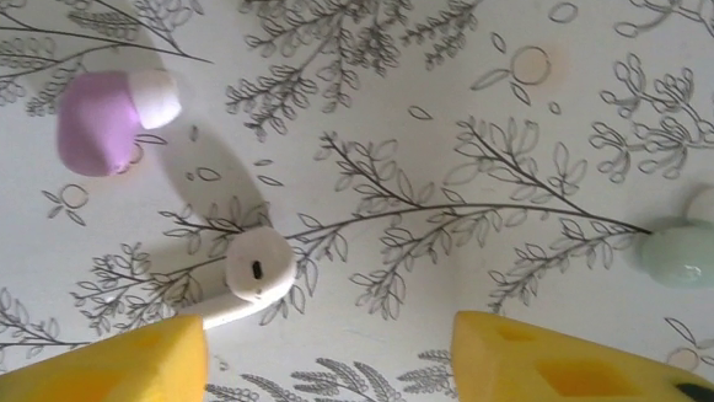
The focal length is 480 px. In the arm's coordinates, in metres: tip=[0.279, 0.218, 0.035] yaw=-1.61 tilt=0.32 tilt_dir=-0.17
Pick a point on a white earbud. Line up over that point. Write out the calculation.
White earbud: pixel (259, 261)
Spot straight below the gripper: (325, 292)
Error right in the picture: about -0.015 m
Error up in the picture: about 0.009 m
Picture right, in the arm's axes = (cos(yaw), sin(yaw)) = (cos(-1.61), sin(-1.61)) = (-0.039, -0.999)
Picture up, in the arm's axes = (-sin(yaw), cos(yaw)) = (0.999, -0.039)
Move = error right * picture right + error up * picture up = -0.015 * (-0.039, -0.999) + 0.009 * (0.999, -0.039) = (0.010, 0.015) m
Target = tip + move = (0.279, 0.218) + (0.010, 0.015) = (0.289, 0.233) m
Distance to move = sqrt(0.010^2 + 0.015^2) = 0.018 m
Lined up to begin with (within 0.02 m)? 0.018 < 0.02, so yes
